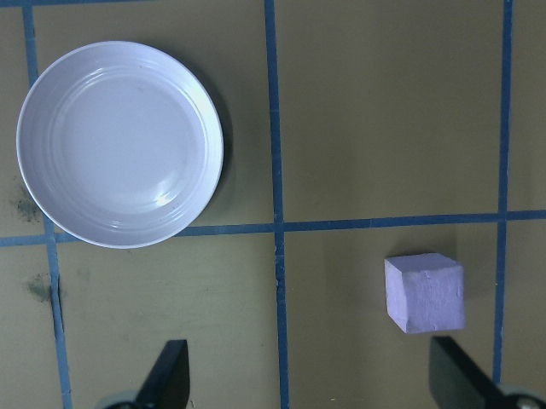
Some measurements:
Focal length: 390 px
I'm curious how wide the small matte purple foam cube located at <423, 283> is. Use cm. -> Close to 7.4 cm.
I'd like the distance from the camera to the small matte purple foam cube located at <423, 283>. Use cm. -> The camera is 36.7 cm from the small matte purple foam cube located at <423, 283>.
